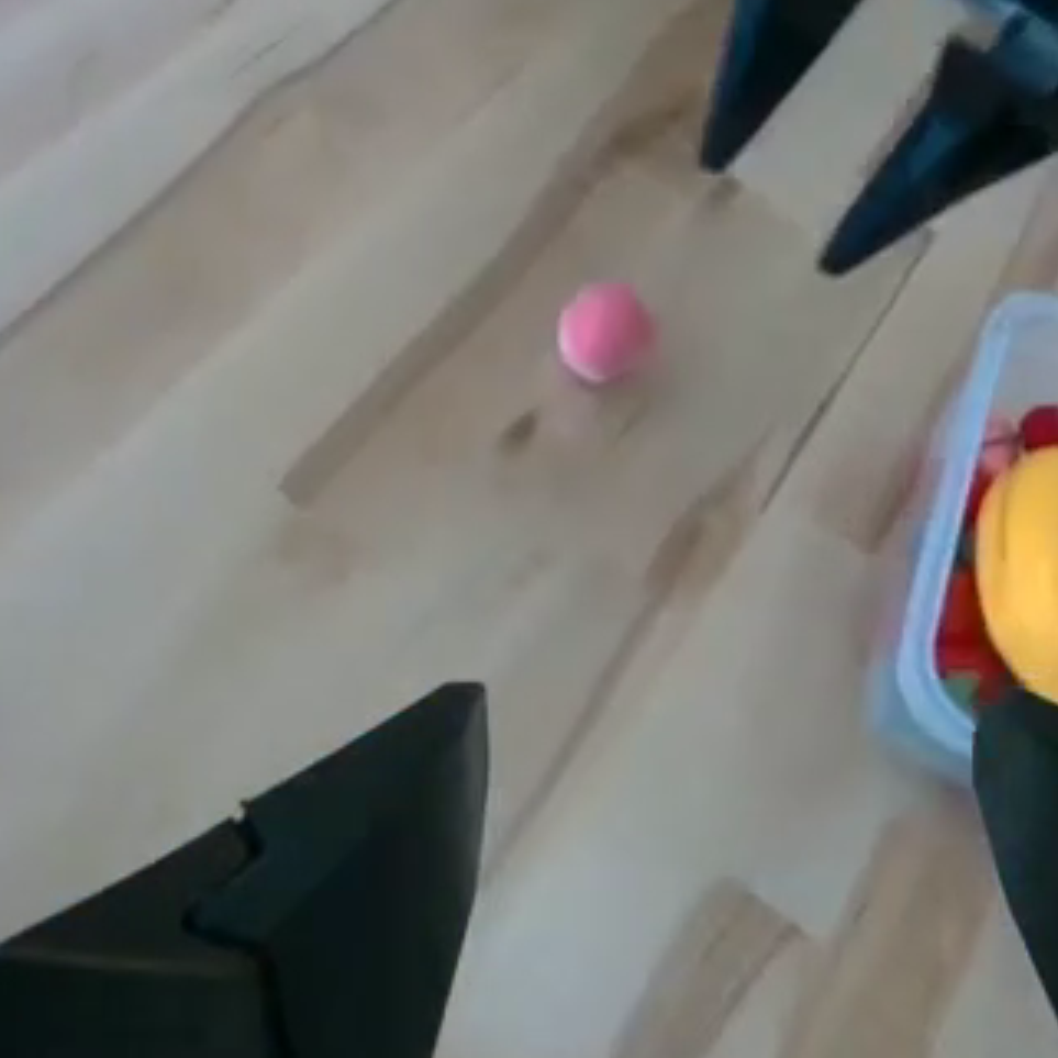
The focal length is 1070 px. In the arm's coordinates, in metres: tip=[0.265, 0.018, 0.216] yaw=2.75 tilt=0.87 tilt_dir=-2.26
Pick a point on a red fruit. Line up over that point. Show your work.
Red fruit: at (1049, 430)
Where the gripper would land: (417, 953)
Error right in the picture ≈ 0.198 m
Error up in the picture ≈ 0.176 m
Picture right, in the arm's axes = (cos(yaw), sin(yaw)) = (cos(2.75), sin(2.75)) = (-0.924, 0.382)
Picture up, in the arm's axes = (-sin(yaw), cos(yaw)) = (-0.382, -0.924)
Move = error right × picture right + error up × picture up = 0.198 × (-0.924, 0.382) + 0.176 × (-0.382, -0.924) = (-0.250, -0.087) m
Goal = tip + move = (0.265, 0.018) + (-0.250, -0.087) = (0.015, -0.069) m
Length of the move = √((-0.250)² + (-0.087)²) = 0.265 m
Lined up before moving (within 0.02 m)? 0.265 ≥ 0.02, so no
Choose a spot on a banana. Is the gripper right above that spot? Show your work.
Banana: at (1036, 505)
Where the gripper would land: (417, 953)
Error right in the picture ≈ 0.178 m
Error up in the picture ≈ 0.136 m
Picture right, in the arm's axes = (cos(yaw), sin(yaw)) = (cos(2.75), sin(2.75)) = (-0.924, 0.382)
Picture up, in the arm's axes = (-sin(yaw), cos(yaw)) = (-0.382, -0.924)
Move = error right × picture right + error up × picture up = 0.178 × (-0.924, 0.382) + 0.136 × (-0.382, -0.924) = (-0.216, -0.058) m
Goal = tip + move = (0.265, 0.018) + (-0.216, -0.058) = (0.049, -0.040) m
Length of the move = √((-0.216)² + (-0.058)²) = 0.224 m
Lined up (within 0.02 m)? 0.224 ≥ 0.02, so no
